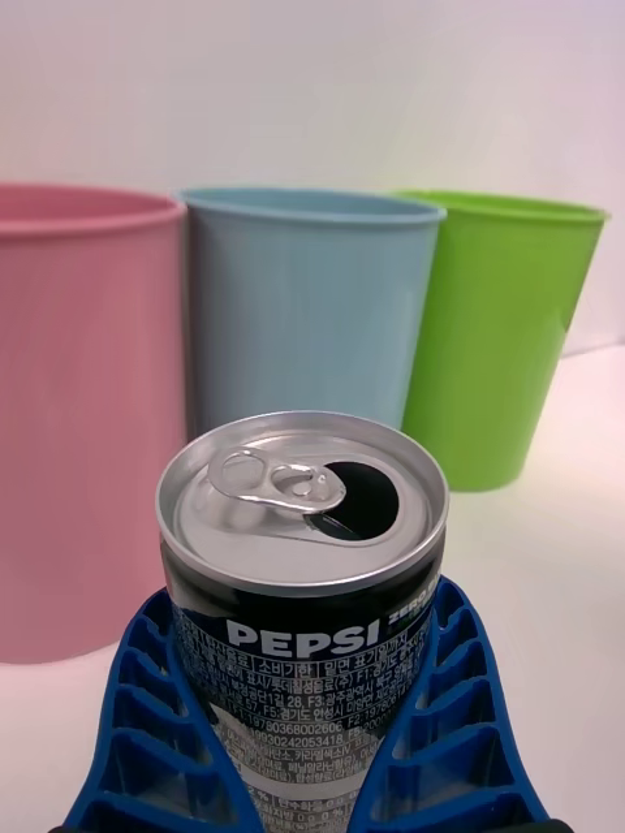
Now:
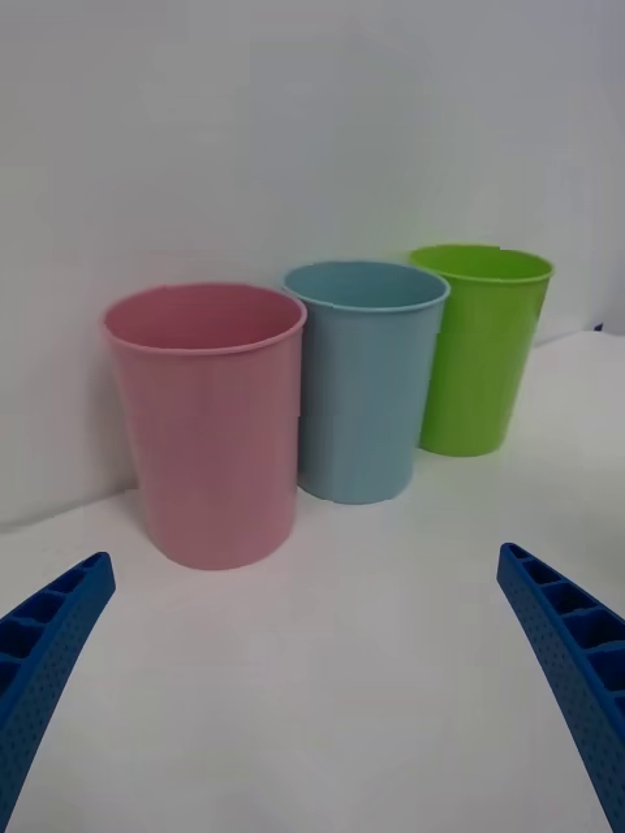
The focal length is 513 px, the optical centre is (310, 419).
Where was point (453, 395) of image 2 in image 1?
[449, 397]
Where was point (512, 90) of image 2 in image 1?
out of view
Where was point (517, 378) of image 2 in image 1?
[546, 378]
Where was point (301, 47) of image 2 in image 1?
out of view
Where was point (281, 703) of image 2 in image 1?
out of view
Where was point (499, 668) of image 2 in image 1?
out of view
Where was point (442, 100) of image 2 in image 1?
out of view
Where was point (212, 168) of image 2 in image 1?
out of view
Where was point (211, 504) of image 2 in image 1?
out of view
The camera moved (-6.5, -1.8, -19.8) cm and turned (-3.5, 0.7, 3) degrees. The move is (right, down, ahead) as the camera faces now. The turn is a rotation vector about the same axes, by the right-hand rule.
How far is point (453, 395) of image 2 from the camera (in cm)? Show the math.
In image 1: (449, 397)
Lens distortion: small
Without the rotation = (449, 397) rotated by (3.5, -0.7, -3) degrees = (441, 359)
Parallax in y = 359 - 395 = -36 px
Pixels from centre = 359 - 419 = -60 px
Depth = (focal length · move down - pixels from centre · move ahead) / parallax = (513 · (-1.8) - (-60) · (-19.8)) / (-36) = (-923.4 - 1188) / (-36) = -2111.4 / (-36) = 58.7 cm
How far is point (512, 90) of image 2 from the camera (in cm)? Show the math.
In image 1: out of view, so can't triangulate
Depth by eye ≈ 60.6 cm
